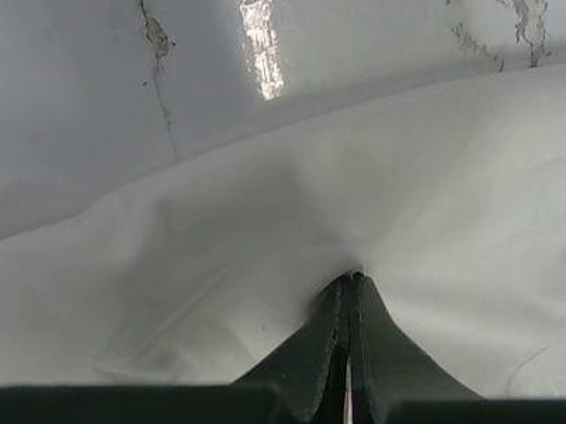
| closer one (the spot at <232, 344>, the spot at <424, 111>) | spot at <424, 111> |
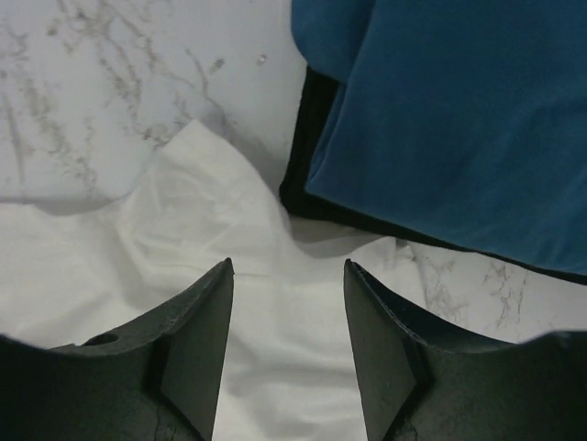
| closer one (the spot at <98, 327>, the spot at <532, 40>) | spot at <532, 40> |
